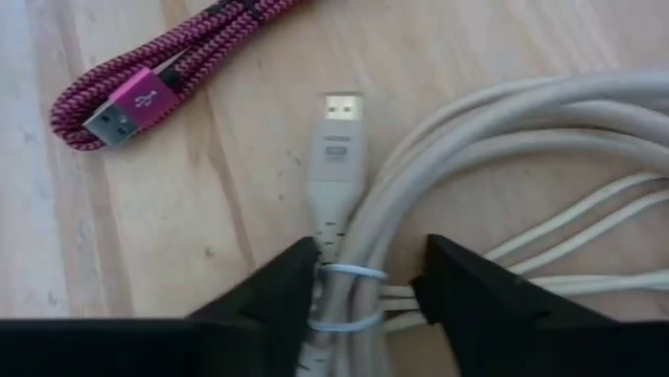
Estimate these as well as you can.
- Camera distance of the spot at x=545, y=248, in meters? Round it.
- roughly 0.10 m
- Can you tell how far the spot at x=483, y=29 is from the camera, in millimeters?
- roughly 112 mm
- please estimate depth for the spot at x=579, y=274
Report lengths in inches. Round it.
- roughly 4 in
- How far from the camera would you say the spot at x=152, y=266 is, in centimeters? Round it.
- roughly 12 cm
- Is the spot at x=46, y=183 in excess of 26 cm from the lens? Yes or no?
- no
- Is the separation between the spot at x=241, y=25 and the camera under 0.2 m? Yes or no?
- yes
